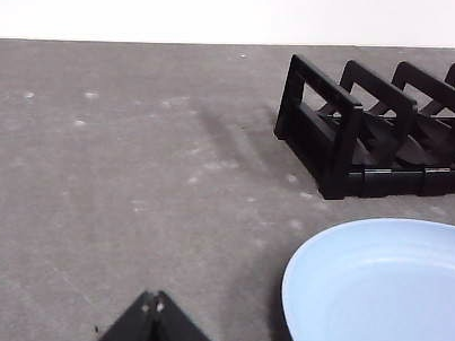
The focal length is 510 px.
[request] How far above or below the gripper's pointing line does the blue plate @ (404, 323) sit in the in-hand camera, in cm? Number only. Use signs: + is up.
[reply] -9.0
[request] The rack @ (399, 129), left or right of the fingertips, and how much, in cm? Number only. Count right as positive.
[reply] 18.8
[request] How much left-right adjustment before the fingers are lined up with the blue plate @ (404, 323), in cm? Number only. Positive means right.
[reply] 14.0
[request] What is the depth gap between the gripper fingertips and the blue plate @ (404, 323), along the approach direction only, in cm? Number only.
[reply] 13.0
